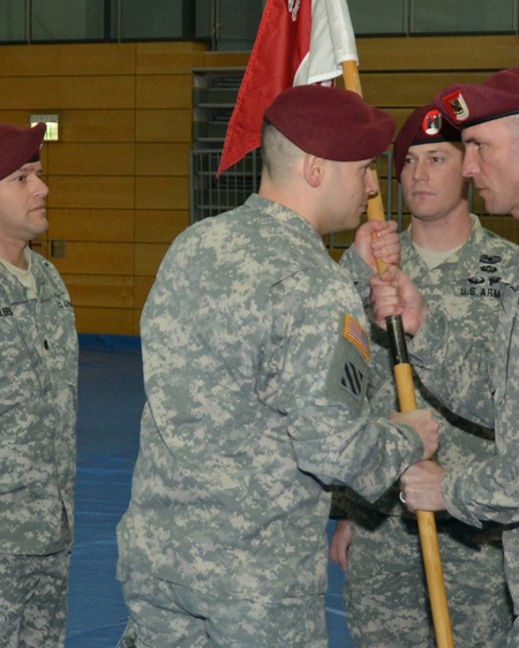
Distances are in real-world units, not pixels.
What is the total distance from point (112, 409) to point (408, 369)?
8.11 m

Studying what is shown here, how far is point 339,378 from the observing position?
8.25ft

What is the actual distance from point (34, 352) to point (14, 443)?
202 mm

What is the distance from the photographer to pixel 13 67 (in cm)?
1700

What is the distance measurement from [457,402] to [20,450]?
0.93 m

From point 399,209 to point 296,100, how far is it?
12260 mm

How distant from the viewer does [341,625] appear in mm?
5528

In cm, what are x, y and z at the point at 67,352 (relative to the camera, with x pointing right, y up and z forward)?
(-43, -6, 349)

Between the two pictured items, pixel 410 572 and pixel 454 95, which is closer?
pixel 454 95

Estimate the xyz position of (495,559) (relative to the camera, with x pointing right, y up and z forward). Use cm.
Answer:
(50, -50, 329)

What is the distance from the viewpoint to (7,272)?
3361mm

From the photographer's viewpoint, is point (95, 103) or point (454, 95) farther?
point (95, 103)

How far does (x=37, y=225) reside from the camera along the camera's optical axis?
3387mm

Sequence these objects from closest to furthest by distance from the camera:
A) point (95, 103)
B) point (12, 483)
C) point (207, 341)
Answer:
1. point (207, 341)
2. point (12, 483)
3. point (95, 103)

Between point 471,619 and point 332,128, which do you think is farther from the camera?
point 471,619

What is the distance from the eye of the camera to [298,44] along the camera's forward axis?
11.8 ft

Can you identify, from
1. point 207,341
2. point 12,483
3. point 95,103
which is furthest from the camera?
point 95,103

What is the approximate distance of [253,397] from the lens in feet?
8.52

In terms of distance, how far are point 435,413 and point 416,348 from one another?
15 cm

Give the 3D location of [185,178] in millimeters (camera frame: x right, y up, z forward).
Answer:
(-770, 1516, 16419)

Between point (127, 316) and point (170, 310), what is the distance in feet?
46.1

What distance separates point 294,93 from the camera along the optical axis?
106 inches

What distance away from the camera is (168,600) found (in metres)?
2.63
